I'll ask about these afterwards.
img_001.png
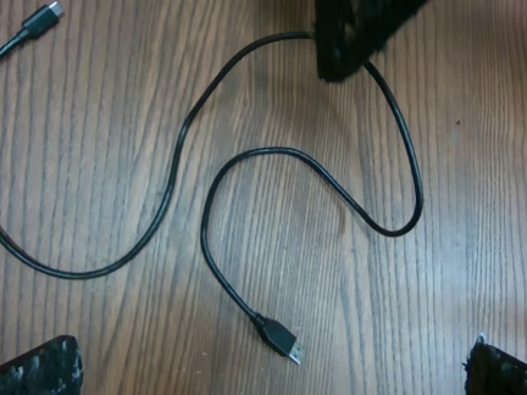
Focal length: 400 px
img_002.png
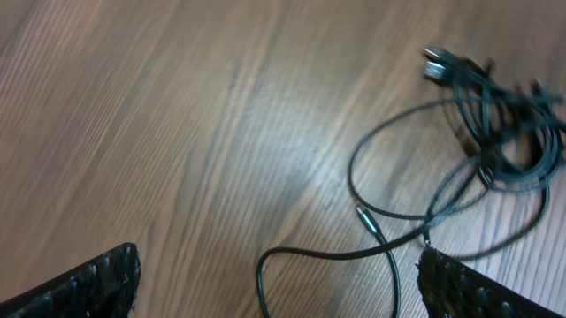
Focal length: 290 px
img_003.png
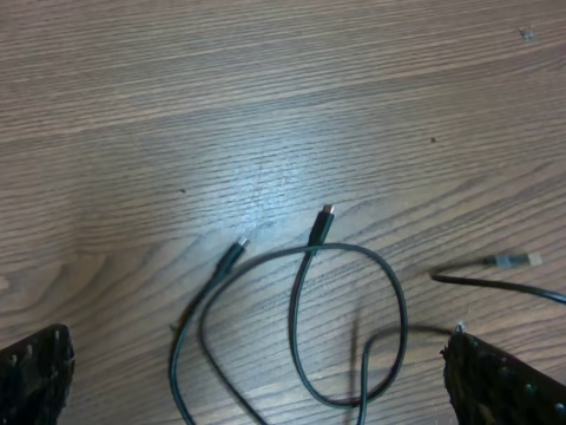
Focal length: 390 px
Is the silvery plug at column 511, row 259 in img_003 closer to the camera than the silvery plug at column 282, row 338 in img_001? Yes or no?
no
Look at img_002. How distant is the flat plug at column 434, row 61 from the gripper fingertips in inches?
11.0
